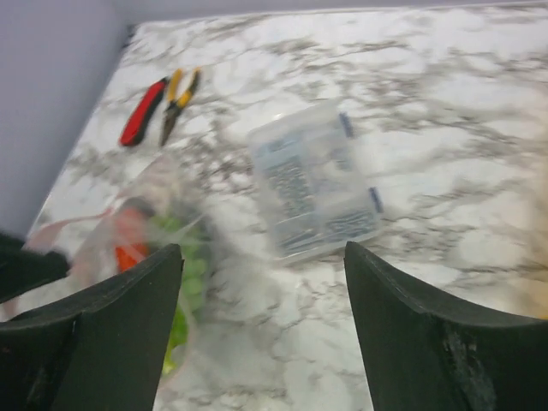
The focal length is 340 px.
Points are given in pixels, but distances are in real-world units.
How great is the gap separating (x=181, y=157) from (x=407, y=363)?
21.03 inches

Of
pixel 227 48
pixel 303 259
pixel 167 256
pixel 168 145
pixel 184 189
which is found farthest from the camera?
pixel 227 48

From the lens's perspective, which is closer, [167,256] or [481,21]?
[167,256]

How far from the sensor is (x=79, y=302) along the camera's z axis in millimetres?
85

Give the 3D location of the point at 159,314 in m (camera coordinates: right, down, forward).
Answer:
(-0.042, 0.038, 0.119)

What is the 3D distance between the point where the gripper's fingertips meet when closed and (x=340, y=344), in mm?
285

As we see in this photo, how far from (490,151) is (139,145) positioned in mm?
550

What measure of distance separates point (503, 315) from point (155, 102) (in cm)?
64.9

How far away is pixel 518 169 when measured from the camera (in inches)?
15.58

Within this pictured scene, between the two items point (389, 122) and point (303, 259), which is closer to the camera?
point (303, 259)

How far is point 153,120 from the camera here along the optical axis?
0.616 meters

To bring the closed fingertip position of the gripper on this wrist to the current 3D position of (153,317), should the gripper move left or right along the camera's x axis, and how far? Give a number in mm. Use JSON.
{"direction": "left", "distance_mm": 36}

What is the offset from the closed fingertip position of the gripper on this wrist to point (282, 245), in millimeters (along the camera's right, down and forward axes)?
(14, 31, 296)

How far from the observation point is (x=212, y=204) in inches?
20.10

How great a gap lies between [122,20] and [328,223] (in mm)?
705

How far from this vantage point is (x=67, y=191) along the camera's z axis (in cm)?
62.2

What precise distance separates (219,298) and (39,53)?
0.579 meters

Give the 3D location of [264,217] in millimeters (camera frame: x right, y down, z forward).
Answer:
(-17, 15, 475)

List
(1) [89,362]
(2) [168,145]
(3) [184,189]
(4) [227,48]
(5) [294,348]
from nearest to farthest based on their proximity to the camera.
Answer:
1. (1) [89,362]
2. (5) [294,348]
3. (3) [184,189]
4. (2) [168,145]
5. (4) [227,48]

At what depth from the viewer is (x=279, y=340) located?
0.408 meters

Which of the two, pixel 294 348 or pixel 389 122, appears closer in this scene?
pixel 294 348

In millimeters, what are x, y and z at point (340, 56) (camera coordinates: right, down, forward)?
(104, -243, 541)

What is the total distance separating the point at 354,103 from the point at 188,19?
43.6 cm

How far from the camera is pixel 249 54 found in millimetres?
606

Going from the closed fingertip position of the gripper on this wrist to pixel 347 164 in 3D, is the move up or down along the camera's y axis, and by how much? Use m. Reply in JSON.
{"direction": "up", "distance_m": 0.078}

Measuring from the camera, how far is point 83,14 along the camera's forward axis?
68.5 centimetres

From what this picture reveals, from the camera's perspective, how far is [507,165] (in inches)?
15.79
